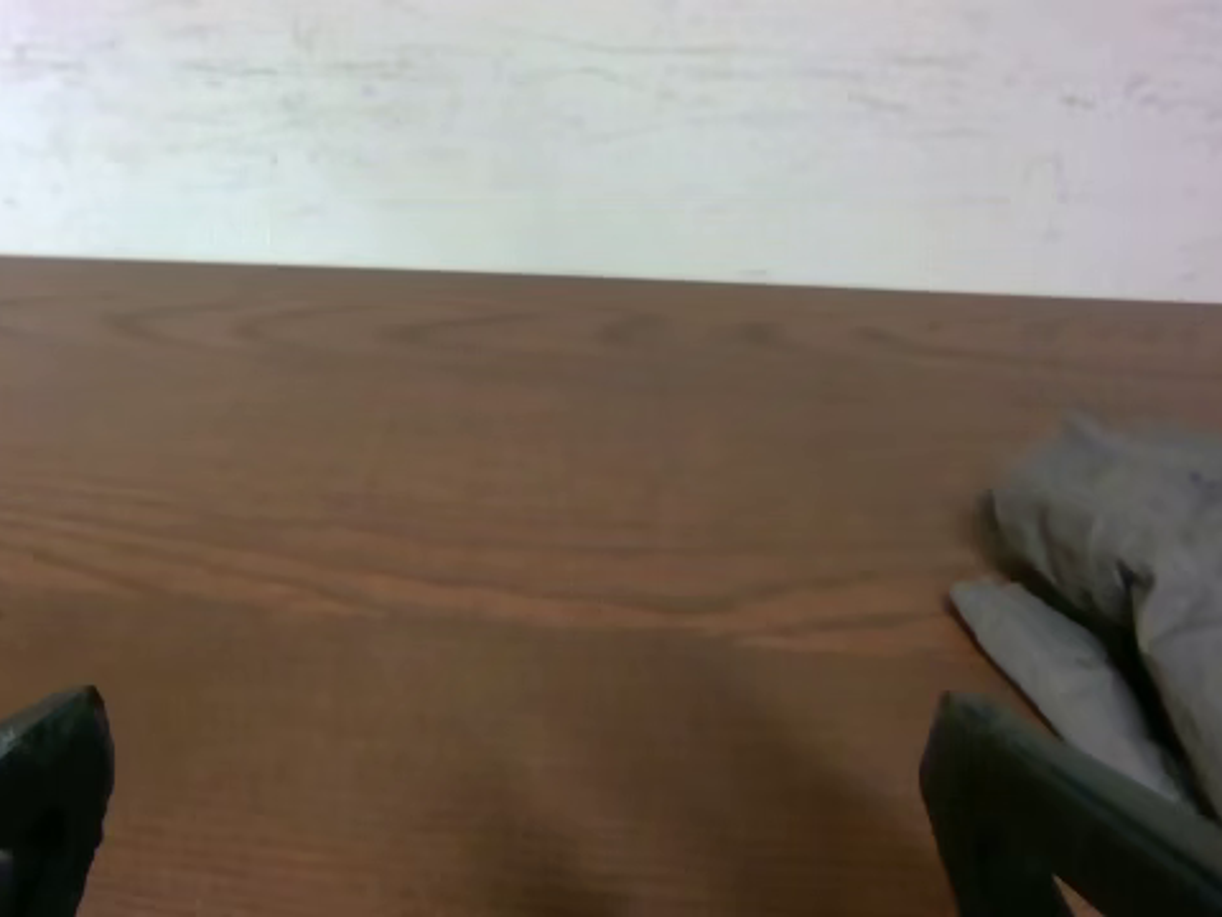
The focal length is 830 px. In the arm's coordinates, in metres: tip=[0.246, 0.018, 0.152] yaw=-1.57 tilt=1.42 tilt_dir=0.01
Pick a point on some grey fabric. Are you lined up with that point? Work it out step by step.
Grey fabric: pixel (1174, 526)
Spot straight below the gripper: below the image
Error right in the image ≈ 0.220 m
Error up in the image ≈ 0.163 m
Image right, in the arm's axes = (cos(yaw), sin(yaw)) = (cos(-1.57), sin(-1.57)) = (0.001, -1.000)
Image up, in the arm's axes = (-sin(yaw), cos(yaw)) = (1.000, 0.001)
Move = error right * image right + error up * image up = 0.220 * (0.001, -1.000) + 0.163 * (1.000, 0.001) = (0.163, -0.220) m
New position = tip + move = (0.246, 0.018) + (0.163, -0.220) = (0.409, -0.202) m
Distance to move = sqrt(0.163^2 + (-0.220)^2) = 0.274 m
Lined up (within 0.02 m)? 0.274 >= 0.02, so no
